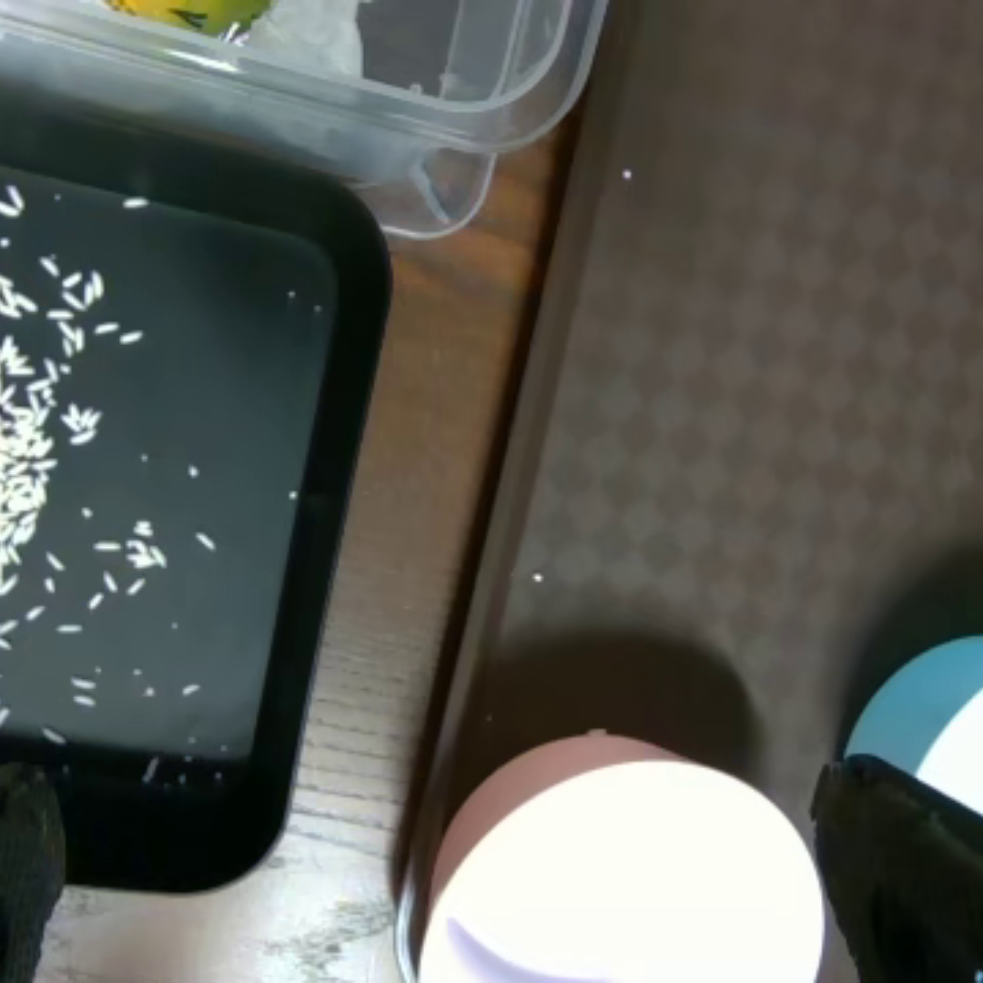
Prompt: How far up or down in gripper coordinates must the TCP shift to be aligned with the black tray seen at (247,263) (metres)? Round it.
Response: Up: 0.02 m.

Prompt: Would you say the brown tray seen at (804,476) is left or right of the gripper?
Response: Right.

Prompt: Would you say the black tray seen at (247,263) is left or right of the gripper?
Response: Left.

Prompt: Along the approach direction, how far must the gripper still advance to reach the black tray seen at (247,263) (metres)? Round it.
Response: Approx. 0.18 m.

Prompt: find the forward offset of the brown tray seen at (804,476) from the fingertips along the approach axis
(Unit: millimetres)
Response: About 191 mm.

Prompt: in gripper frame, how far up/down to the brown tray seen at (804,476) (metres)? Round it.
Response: Down: 0.05 m.

